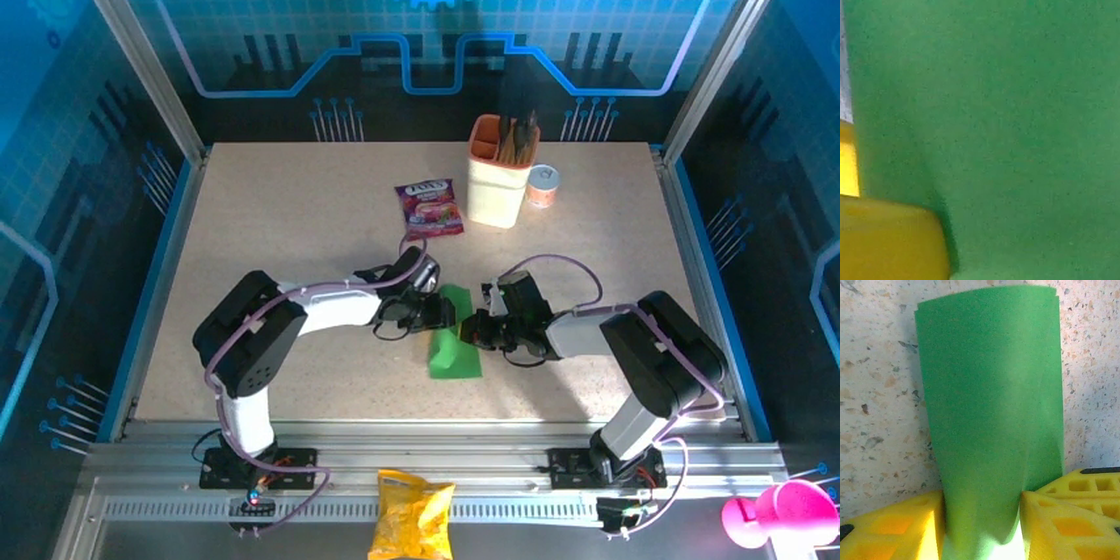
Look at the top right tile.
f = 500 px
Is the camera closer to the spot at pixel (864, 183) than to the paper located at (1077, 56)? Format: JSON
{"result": false}
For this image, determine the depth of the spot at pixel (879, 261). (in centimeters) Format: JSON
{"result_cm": 8.2}
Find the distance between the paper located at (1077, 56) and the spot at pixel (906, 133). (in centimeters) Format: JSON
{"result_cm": 5.3}
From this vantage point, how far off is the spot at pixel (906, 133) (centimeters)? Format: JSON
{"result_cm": 12.2}
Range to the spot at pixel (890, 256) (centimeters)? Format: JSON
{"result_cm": 8.5}
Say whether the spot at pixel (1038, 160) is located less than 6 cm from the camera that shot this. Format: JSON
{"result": false}
